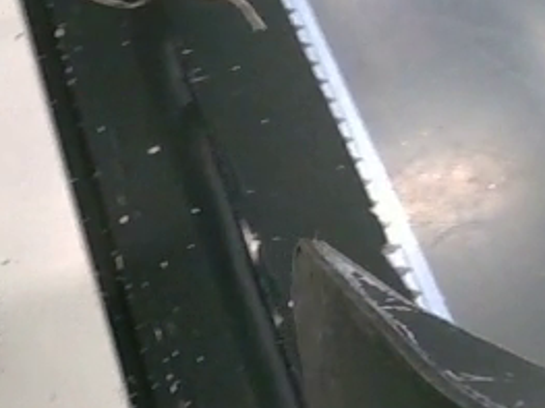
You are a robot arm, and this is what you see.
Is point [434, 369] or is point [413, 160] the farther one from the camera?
Point [413, 160].
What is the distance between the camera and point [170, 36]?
About 414 mm.
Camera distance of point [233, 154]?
About 387 mm.
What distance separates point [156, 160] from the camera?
About 389 mm.
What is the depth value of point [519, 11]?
About 411 mm.
